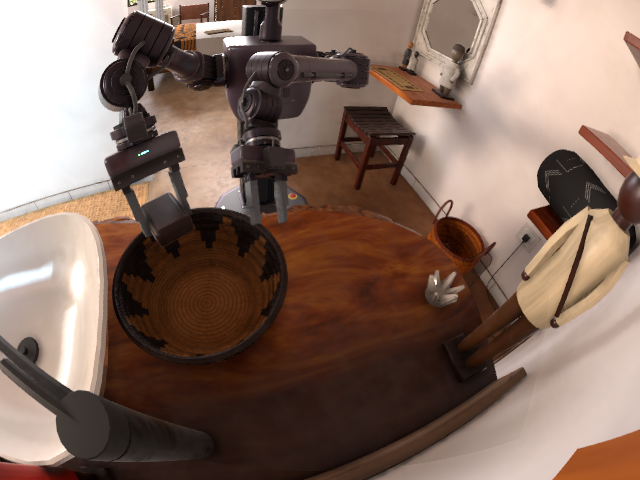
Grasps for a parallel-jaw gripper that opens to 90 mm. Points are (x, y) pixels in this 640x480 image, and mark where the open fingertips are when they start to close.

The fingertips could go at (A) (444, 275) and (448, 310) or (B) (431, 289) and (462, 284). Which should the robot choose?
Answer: A

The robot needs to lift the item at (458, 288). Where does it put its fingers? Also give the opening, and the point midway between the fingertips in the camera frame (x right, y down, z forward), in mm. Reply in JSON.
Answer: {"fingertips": [[426, 277], [452, 307]], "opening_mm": 90, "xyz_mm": [260, 114, 596]}

